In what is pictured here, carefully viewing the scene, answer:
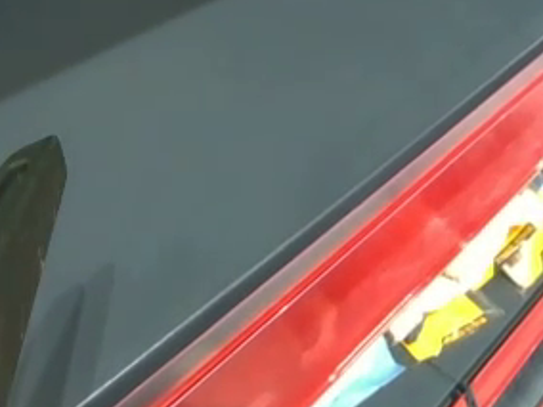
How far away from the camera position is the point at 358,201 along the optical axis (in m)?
0.23

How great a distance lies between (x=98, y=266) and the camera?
0.662 feet

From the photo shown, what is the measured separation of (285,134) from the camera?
25.2 cm

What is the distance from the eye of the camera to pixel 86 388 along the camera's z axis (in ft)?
0.57

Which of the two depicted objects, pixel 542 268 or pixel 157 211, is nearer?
pixel 157 211

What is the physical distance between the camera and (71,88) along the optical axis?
10.47 inches

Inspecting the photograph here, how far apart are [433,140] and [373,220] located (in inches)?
2.24

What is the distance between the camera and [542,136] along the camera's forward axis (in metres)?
0.29

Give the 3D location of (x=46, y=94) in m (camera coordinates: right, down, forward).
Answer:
(-0.097, -0.047, 0.262)

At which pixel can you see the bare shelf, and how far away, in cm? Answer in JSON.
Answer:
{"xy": [226, 46], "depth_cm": 29.3}

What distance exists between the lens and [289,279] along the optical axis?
190 millimetres

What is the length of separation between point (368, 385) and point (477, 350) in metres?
0.14

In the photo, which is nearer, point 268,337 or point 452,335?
point 268,337

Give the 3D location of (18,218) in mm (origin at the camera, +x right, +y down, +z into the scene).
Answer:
(-43, 3, 104)

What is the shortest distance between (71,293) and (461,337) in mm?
585

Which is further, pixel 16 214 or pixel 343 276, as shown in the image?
pixel 343 276

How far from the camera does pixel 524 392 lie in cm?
99.1

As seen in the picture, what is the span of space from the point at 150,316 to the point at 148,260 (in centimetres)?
2.3
